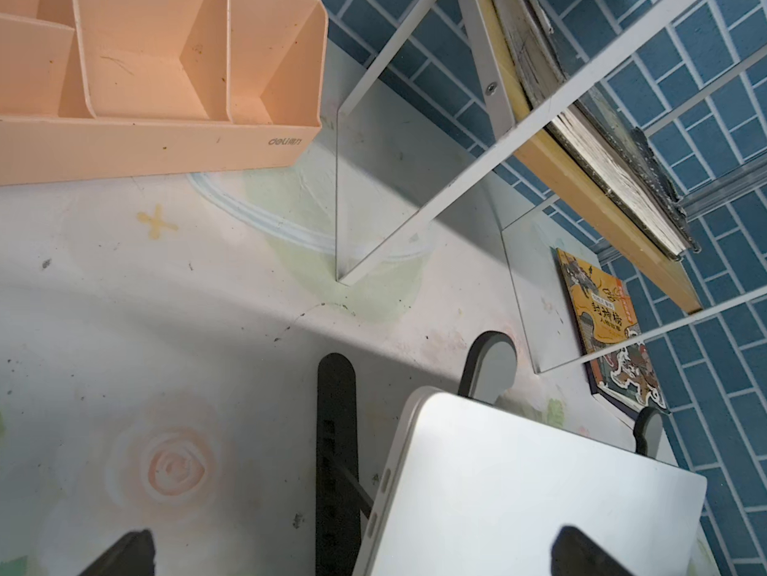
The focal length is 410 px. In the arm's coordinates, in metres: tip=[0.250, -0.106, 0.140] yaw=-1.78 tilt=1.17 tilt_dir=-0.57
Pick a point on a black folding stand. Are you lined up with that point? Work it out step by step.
Black folding stand: at (334, 449)
Spot straight below the gripper: (160, 555)
Offset right in the image ≈ 0.087 m
Offset up in the image ≈ 0.053 m
Image right, in the arm's axes = (cos(yaw), sin(yaw)) = (cos(-1.78), sin(-1.78)) = (-0.208, -0.978)
Image up, in the arm's axes = (-sin(yaw), cos(yaw)) = (0.978, -0.208)
Move = offset right · image right + offset up · image up = 0.087 · (-0.208, -0.978) + 0.053 · (0.978, -0.208) = (0.034, -0.096) m
Goal = tip + move = (0.250, -0.106) + (0.034, -0.096) = (0.284, -0.202) m
Length of the move = √(0.034² + (-0.096)²) = 0.102 m
Lined up (within 0.02 m)? 0.102 ≥ 0.02, so no
